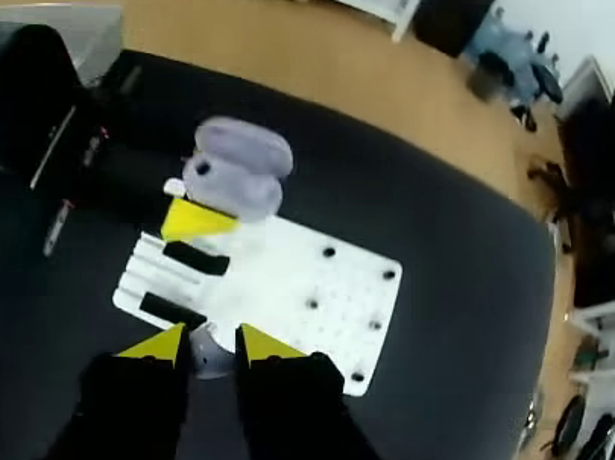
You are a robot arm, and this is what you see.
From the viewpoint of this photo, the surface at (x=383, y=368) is 35 cm away.
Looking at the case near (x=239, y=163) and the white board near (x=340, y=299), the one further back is the white board.
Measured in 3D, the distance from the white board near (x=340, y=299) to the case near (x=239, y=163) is 24 cm.
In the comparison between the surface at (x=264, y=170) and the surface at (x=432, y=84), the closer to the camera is the surface at (x=264, y=170).
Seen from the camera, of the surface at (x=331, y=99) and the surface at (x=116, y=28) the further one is the surface at (x=331, y=99).
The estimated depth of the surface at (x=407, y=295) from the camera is 39 cm.
